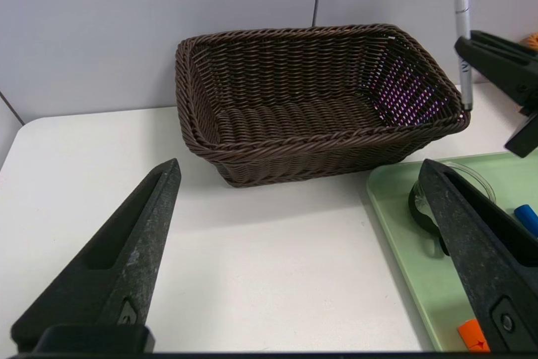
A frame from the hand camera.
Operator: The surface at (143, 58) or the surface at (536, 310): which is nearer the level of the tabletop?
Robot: surface at (143, 58)
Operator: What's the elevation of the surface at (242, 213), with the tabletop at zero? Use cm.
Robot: 0.0
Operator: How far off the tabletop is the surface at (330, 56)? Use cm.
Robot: 7.2
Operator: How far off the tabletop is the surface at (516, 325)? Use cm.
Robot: 23.5
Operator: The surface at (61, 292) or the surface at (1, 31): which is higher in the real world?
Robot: surface at (61, 292)
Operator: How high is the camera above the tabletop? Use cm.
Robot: 30.9
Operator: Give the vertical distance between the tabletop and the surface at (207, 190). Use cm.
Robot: 0.0
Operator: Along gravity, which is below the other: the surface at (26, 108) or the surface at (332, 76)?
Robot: surface at (26, 108)
